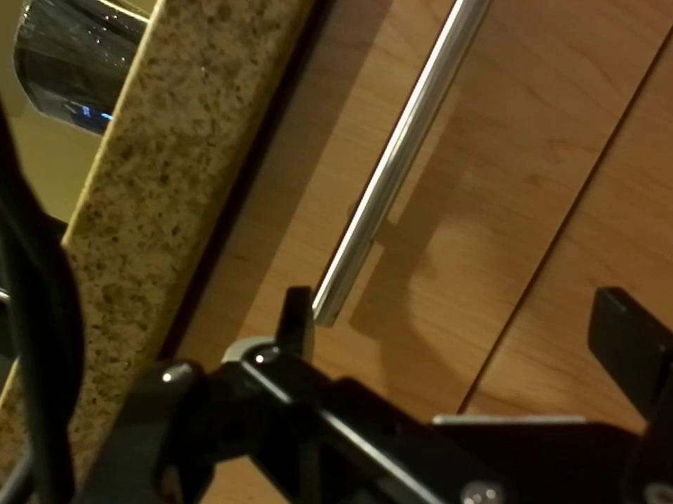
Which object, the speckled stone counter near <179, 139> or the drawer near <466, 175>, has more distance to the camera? The drawer, I'd say.
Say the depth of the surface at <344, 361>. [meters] Somewhere near 0.222 meters.
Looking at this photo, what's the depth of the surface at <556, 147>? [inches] 8.2 inches, roughly.
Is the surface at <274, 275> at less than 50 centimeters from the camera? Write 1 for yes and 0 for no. 1
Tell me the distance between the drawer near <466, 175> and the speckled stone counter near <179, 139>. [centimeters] Looks like 11.2 centimeters.
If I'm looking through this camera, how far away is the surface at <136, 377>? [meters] It's roughly 0.184 meters from the lens.
